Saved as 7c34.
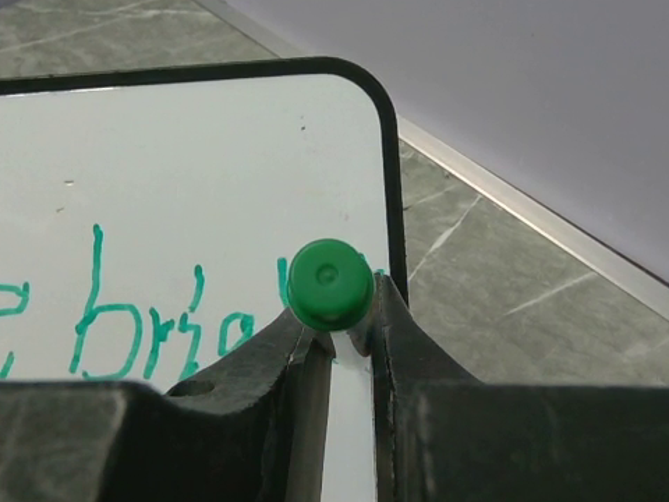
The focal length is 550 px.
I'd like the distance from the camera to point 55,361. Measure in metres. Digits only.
0.191
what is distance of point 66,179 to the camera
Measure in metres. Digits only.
0.191
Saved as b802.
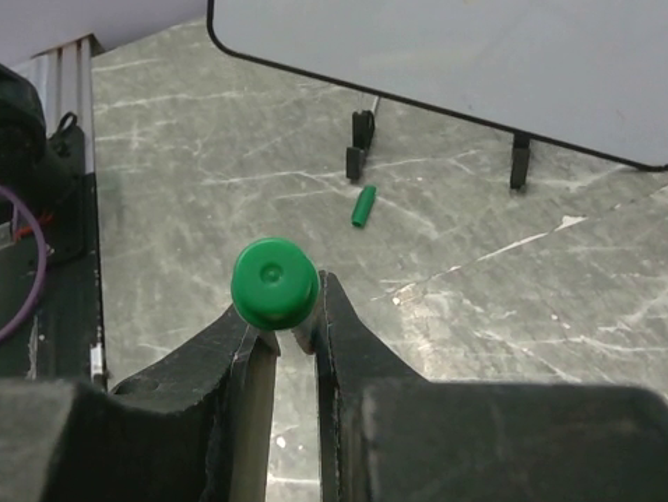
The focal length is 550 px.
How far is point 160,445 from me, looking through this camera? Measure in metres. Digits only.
0.048
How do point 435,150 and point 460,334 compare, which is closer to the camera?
point 460,334
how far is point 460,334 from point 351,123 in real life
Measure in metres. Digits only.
0.257
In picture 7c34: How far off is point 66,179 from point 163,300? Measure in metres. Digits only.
0.054
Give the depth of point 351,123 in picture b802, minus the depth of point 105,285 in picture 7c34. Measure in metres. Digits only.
0.386
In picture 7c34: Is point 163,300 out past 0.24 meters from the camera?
No
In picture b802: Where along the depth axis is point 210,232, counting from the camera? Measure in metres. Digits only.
0.535
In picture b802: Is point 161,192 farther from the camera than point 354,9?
Yes
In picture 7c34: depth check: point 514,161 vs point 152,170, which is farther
point 514,161
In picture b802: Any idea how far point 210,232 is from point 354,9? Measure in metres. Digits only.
0.248
